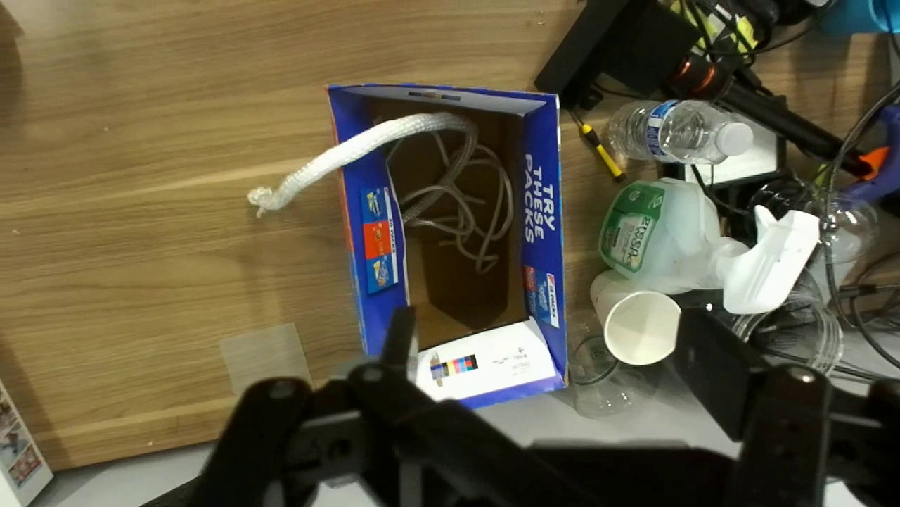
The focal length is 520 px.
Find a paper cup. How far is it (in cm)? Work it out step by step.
Position in the image: (638, 314)
Endpoints: (614, 356), (645, 290)
Apparent span = sqrt((645 - 614)^2 + (356 - 290)^2) = 73 px
Physical span ≈ 8.3 cm
Depth = focal length * physical span / apparent span = 520 * 8.3 / 73 = 59.1 cm
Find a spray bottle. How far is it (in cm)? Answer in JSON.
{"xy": [666, 248], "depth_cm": 51.9}
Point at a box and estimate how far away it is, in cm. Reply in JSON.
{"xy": [432, 280], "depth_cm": 63.1}
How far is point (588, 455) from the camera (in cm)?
9.4
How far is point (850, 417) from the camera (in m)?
0.110
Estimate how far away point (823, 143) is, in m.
0.614
